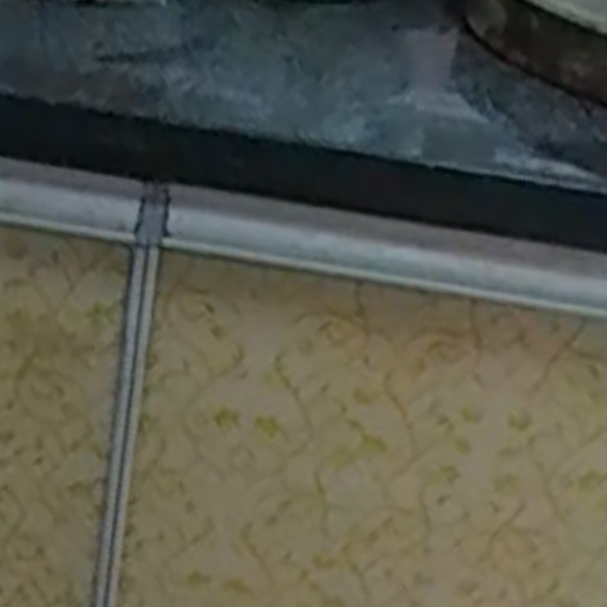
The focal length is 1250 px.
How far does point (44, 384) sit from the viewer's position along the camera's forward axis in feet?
2.226

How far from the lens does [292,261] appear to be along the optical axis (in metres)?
0.641

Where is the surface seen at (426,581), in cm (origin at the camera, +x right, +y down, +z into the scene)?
(7.2, 16.4, 73.8)

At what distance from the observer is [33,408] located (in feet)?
2.252

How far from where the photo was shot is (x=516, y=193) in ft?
1.909

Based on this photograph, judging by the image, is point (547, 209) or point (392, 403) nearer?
point (547, 209)

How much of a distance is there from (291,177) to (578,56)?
0.611 ft

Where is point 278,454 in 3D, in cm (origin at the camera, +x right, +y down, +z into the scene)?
(-1.4, 8.5, 69.8)

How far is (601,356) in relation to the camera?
66.3 cm

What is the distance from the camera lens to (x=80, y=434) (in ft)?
2.299

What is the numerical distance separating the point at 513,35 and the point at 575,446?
236mm

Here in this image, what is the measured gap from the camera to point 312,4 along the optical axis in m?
0.751

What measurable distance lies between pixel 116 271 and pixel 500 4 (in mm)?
287

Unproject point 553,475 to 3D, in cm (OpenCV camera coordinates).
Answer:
(13.7, 9.5, 69.5)

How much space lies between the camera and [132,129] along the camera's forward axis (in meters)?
0.584

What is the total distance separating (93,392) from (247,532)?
126 millimetres

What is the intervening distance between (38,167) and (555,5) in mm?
304

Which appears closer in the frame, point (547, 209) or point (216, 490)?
point (547, 209)

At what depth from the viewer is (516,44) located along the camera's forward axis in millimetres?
726

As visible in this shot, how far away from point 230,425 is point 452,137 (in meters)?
0.199
